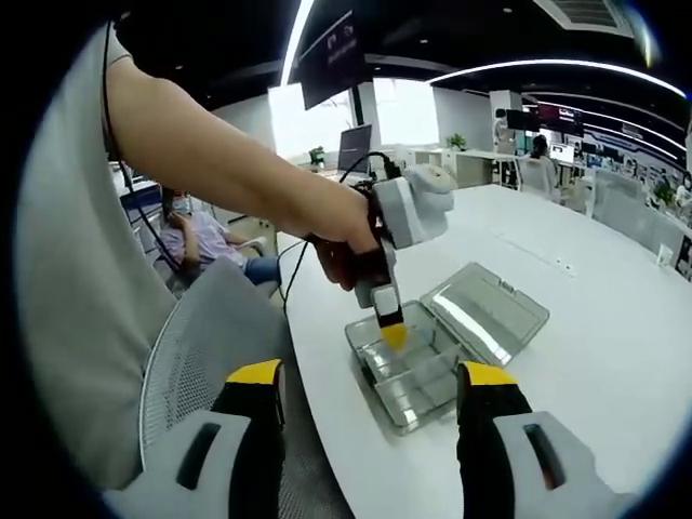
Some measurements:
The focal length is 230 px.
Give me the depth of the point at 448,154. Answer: 3.590 m, roughly.
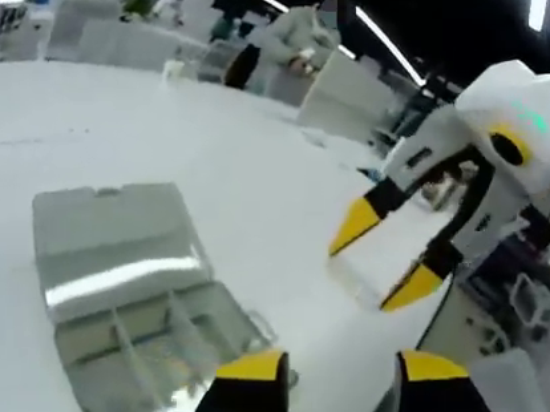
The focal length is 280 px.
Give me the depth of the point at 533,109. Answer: 0.086 m, roughly.
